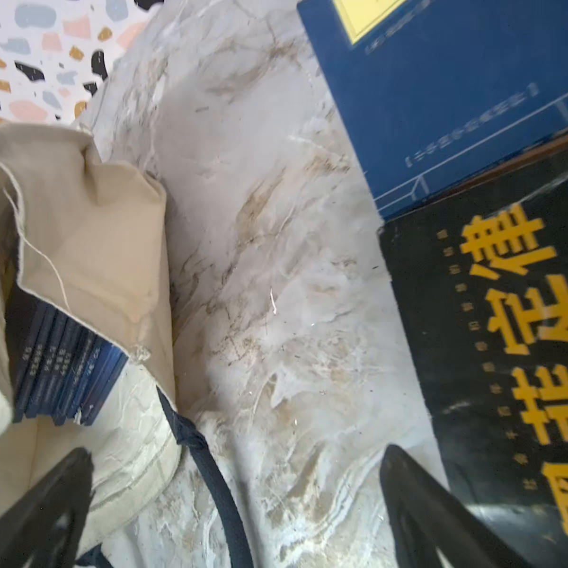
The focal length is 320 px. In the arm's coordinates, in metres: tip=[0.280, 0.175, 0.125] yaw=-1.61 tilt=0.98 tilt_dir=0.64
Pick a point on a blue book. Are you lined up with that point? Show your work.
Blue book: at (30, 379)
Spot straight below the gripper: (377, 420)
Error right in the picture ≈ -0.304 m
Error up in the picture ≈ 0.011 m
Picture right, in the arm's axes = (cos(yaw), sin(yaw)) = (cos(-1.61), sin(-1.61)) = (-0.039, -0.999)
Picture up, in the arm's axes = (-sin(yaw), cos(yaw)) = (0.999, -0.039)
Move = error right × picture right + error up × picture up = -0.304 × (-0.039, -0.999) + 0.011 × (0.999, -0.039) = (0.023, 0.303) m
Target = tip + move = (0.280, 0.175) + (0.023, 0.303) = (0.303, 0.478) m
Distance to move = √(0.023² + 0.303²) = 0.304 m
Lined up (within 0.02 m)? 0.304 ≥ 0.02, so no
